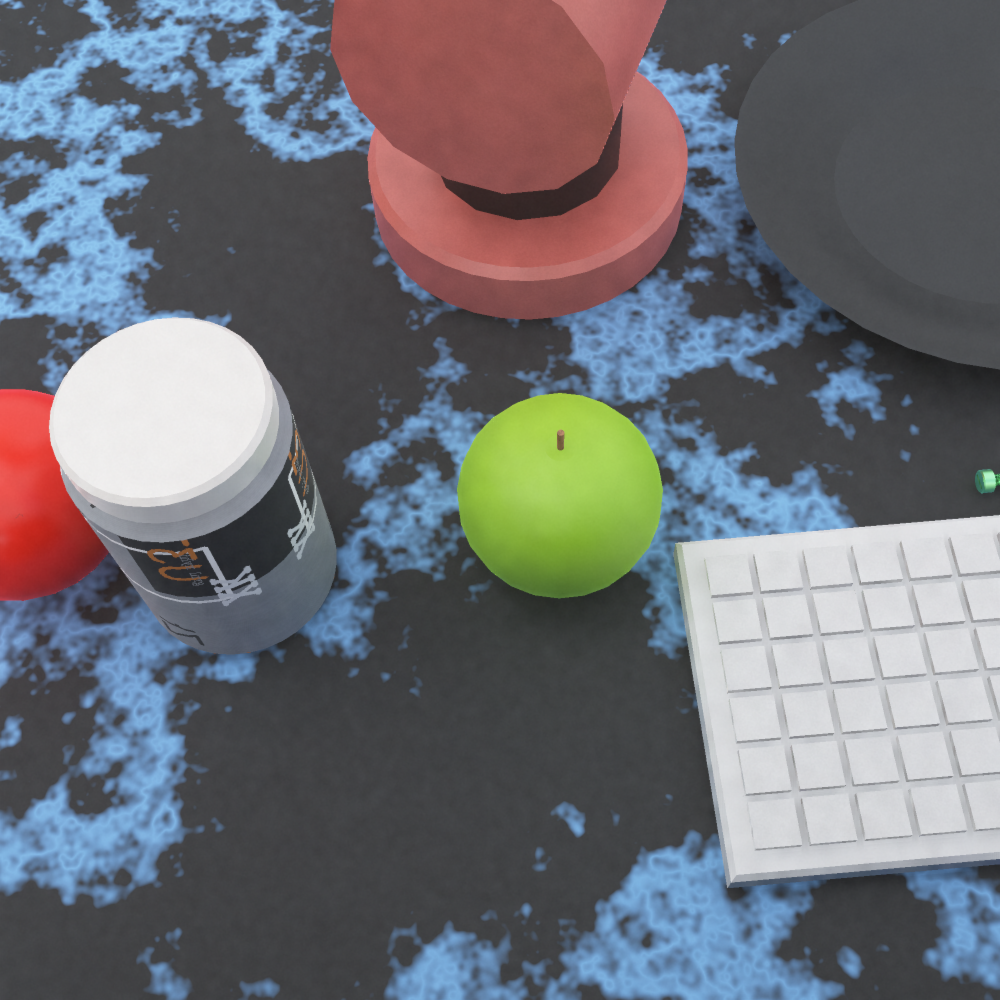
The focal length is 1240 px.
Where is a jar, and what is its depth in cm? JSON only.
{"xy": [196, 482], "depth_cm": 37.6}
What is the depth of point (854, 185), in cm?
57.8
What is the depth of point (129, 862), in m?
0.45
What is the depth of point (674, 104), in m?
0.61
